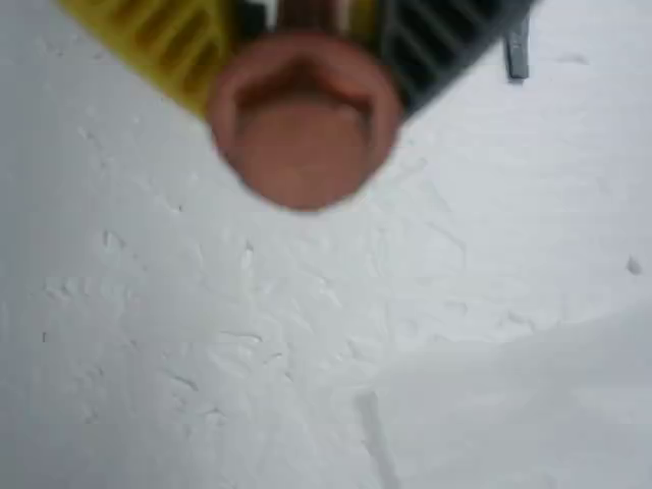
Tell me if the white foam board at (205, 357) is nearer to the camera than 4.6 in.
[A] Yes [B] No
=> [B]
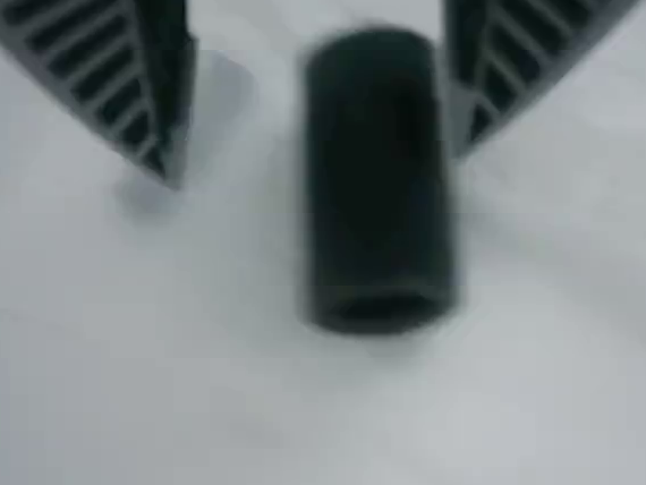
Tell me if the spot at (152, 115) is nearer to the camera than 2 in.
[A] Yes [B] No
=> [B]
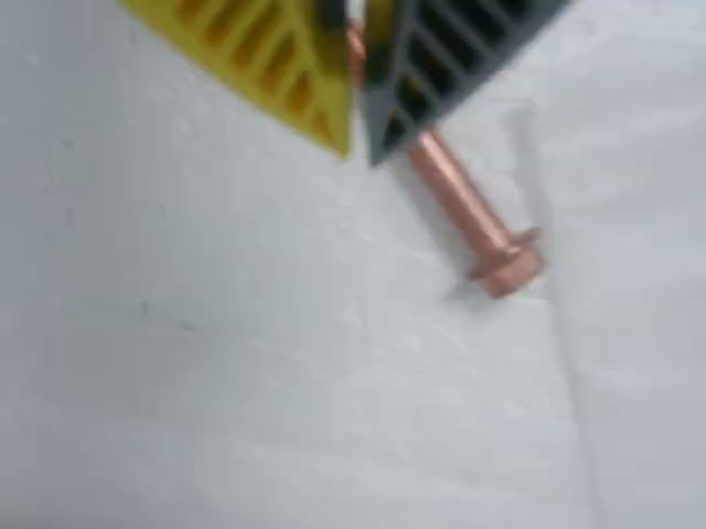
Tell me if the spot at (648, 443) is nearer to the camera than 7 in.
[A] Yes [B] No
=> [B]
